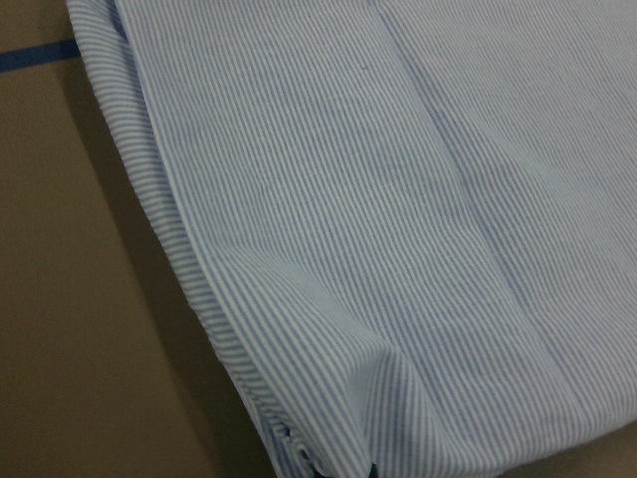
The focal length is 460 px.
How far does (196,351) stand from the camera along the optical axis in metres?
0.17

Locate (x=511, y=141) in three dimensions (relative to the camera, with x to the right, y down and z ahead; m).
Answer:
(0.092, -0.048, 0.222)

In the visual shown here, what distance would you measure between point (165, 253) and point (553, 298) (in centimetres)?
16.1

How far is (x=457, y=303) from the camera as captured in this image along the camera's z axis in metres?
0.18

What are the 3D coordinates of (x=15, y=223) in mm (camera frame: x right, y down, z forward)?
(-114, -7, 173)

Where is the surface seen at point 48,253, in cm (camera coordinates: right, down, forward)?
(-10.0, 0.4, 17.1)

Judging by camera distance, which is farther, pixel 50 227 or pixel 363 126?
pixel 363 126

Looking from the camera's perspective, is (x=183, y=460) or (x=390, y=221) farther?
(x=390, y=221)

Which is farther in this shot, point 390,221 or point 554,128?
point 554,128

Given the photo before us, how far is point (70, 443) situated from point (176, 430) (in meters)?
0.03

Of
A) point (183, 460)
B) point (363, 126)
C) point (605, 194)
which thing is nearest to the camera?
point (183, 460)

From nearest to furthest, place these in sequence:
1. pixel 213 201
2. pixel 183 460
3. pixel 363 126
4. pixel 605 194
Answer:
pixel 183 460, pixel 213 201, pixel 363 126, pixel 605 194

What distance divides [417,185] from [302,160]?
5.1 cm

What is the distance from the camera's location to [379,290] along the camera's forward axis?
18.1 centimetres

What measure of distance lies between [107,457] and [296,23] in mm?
195

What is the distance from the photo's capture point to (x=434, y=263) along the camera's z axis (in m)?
0.19

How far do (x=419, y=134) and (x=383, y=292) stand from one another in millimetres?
76

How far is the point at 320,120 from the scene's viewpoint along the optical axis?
20.3 cm

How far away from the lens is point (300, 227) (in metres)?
0.18

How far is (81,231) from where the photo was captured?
17.6cm

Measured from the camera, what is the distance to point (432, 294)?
0.18 m

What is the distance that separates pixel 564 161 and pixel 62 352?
0.23m

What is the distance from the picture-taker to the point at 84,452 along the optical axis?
15.2 cm
